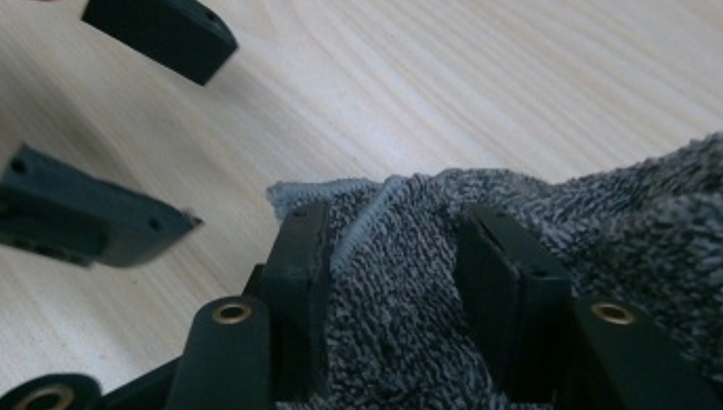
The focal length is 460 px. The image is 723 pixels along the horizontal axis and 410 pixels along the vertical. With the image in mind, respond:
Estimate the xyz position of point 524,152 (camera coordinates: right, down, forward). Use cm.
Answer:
(6.8, -2.2, 19.1)

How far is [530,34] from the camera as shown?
21.8 cm

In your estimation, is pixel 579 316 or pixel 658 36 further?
pixel 658 36

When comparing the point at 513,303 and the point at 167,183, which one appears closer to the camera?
the point at 513,303

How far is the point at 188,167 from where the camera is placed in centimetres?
16.9

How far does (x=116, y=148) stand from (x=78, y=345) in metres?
0.072

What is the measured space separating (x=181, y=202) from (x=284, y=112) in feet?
0.177

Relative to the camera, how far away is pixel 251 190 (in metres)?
0.169

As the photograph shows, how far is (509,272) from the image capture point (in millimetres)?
72

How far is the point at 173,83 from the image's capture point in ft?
0.600

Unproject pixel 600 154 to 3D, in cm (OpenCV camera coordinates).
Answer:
(10.2, -2.1, 19.6)

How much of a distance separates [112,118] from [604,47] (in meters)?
0.222

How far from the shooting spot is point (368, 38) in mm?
204

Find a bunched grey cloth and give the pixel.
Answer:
(646, 240)

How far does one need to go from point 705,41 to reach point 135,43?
262mm

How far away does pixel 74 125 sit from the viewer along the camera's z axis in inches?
6.72

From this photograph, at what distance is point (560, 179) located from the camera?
7.39 inches

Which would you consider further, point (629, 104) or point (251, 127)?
point (629, 104)
